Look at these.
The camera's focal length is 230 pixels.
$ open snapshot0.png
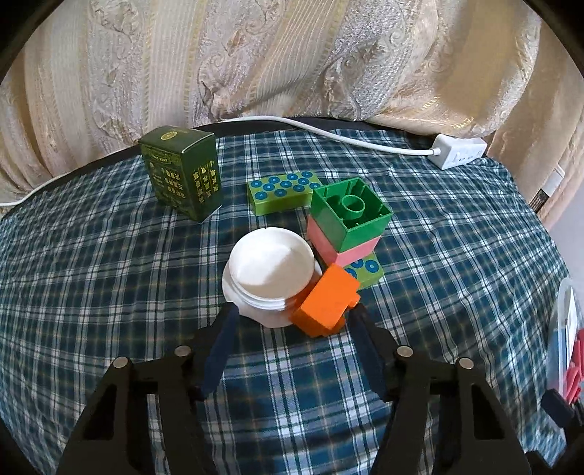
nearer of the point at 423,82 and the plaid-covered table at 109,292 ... The plaid-covered table at 109,292
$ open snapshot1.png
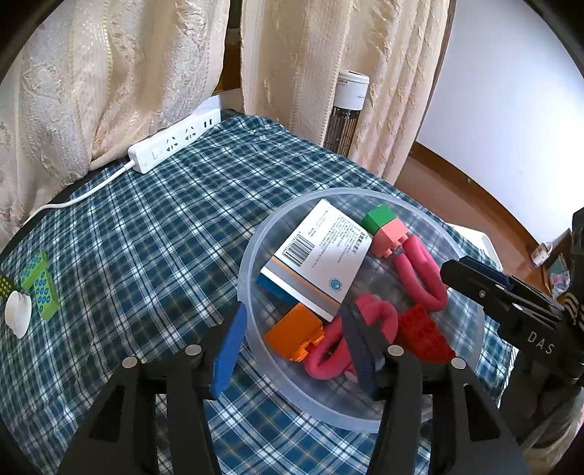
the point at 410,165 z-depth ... 193.9 cm
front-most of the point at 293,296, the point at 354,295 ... The point at 293,296
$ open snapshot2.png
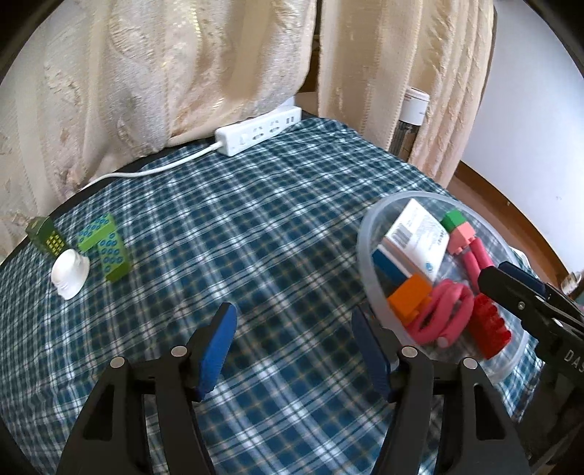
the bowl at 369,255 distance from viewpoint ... 17.2 cm
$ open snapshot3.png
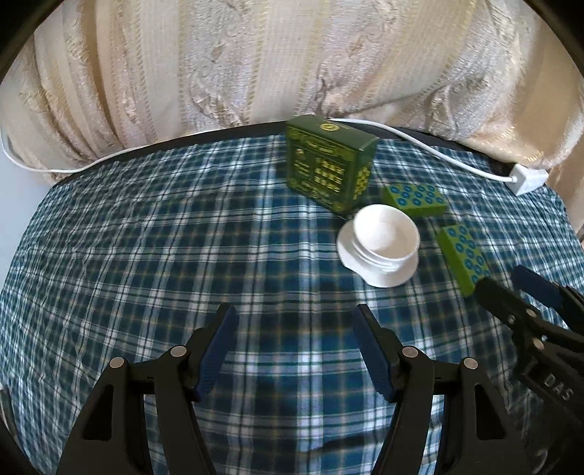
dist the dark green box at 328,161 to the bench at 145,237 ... 17.3 cm
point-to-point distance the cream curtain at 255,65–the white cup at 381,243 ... 26.0 cm
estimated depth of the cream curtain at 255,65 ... 21.2 cm
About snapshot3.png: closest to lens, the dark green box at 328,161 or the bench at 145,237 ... The dark green box
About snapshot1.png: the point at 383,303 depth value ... 15.8 cm
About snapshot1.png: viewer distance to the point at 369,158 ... 111.7 cm
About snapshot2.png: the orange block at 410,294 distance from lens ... 14.0 cm
